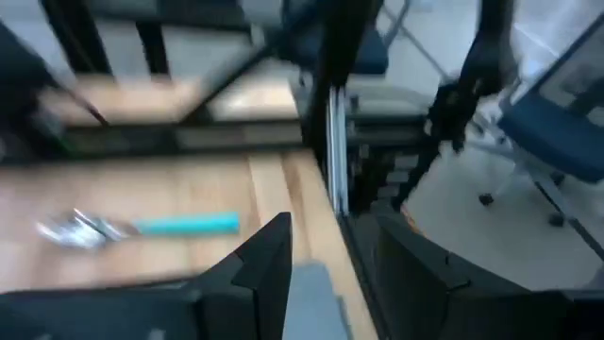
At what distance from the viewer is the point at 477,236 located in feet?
4.976

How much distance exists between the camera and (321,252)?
0.364 meters

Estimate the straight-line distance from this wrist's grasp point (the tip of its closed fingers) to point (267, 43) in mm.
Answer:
265

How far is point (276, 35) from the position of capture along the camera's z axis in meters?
0.316

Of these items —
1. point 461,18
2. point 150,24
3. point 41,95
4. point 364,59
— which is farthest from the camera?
point 461,18

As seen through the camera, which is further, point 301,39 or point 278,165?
point 278,165

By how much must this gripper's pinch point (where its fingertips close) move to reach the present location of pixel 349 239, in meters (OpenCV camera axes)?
(0.046, 0.064, 0.271)

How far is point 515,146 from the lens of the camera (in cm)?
172.4

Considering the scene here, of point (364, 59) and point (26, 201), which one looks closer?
point (26, 201)

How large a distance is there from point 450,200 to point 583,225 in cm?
79.0

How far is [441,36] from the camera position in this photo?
9.827 feet

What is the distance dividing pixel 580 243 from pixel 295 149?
191.2 cm

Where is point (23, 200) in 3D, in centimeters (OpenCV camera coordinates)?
(-31.9, 3.2, 34.2)

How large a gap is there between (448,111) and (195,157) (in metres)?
0.401

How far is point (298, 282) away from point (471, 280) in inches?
11.47

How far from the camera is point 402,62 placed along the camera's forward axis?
8.296 feet

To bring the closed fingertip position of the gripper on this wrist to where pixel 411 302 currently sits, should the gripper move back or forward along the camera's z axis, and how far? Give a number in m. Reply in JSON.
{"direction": "back", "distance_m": 0.035}

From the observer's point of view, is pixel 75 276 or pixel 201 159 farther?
pixel 201 159

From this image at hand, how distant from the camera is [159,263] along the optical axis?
32.3 cm

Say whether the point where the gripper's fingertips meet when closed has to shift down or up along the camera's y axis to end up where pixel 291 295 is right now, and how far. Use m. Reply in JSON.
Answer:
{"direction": "down", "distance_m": 0.110}

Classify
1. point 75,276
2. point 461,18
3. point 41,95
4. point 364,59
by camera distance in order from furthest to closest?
point 461,18
point 364,59
point 41,95
point 75,276

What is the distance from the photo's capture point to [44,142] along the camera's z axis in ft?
1.216

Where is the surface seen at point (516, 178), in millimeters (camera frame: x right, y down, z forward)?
(1250, 31, 1786)

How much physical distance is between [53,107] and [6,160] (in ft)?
0.340

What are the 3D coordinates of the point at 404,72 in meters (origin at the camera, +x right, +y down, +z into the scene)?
(0.795, -0.802, 2.432)

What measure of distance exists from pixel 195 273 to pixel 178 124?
0.221 meters

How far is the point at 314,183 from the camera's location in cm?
43.2
